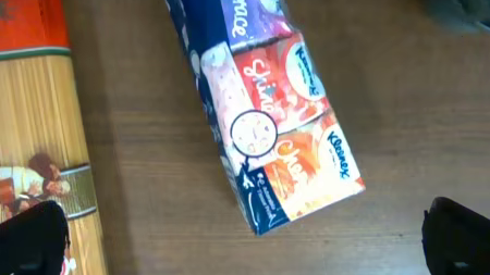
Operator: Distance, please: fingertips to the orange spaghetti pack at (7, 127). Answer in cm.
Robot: 18.8 cm.
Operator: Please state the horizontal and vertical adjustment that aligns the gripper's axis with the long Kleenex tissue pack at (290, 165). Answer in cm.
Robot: 2.2 cm right; 5.4 cm down.
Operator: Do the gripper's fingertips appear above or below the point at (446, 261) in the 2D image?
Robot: Above.
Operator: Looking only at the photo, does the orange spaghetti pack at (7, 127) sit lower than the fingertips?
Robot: No.
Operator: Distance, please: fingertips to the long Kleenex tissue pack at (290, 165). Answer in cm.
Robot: 11.1 cm.
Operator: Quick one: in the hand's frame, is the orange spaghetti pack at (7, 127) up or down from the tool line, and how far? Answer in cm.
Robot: 3.8 cm down.
